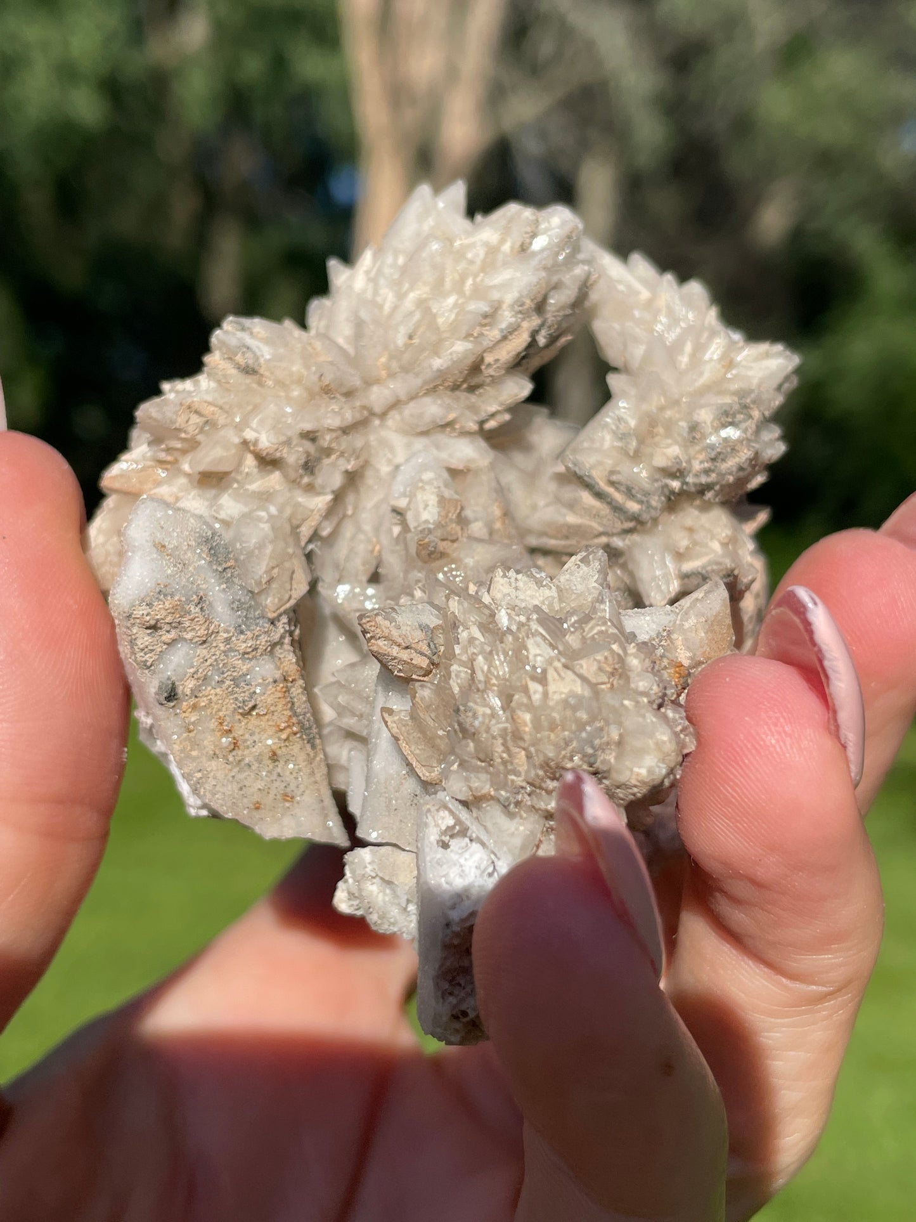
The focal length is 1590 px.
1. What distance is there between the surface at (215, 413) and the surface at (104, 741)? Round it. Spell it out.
Three centimetres.
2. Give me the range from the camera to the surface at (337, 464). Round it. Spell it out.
Fifteen centimetres.
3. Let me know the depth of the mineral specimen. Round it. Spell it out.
Fifteen centimetres.
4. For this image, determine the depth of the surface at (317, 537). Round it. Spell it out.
Sixteen centimetres.
